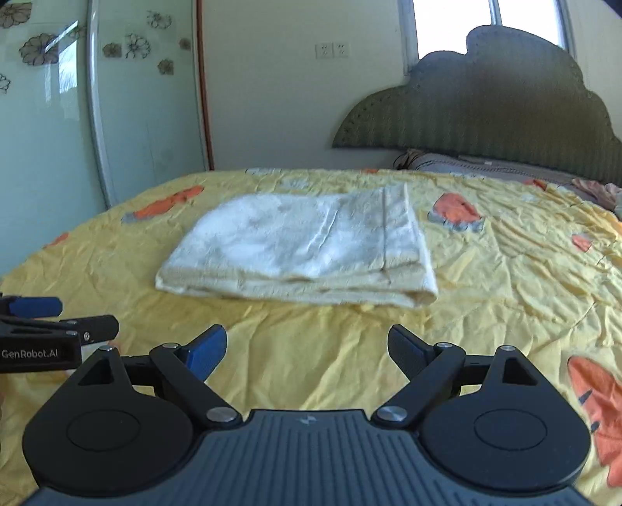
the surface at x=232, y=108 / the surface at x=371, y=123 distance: 77.9 cm
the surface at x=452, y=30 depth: 101.9 cm
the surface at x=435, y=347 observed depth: 9.6 cm
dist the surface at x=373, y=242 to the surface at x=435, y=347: 21.4 cm
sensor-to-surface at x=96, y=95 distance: 72.7 cm
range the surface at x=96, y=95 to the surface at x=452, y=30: 167.8 cm
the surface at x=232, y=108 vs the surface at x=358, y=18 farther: the surface at x=232, y=108
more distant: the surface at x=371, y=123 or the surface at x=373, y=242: the surface at x=371, y=123
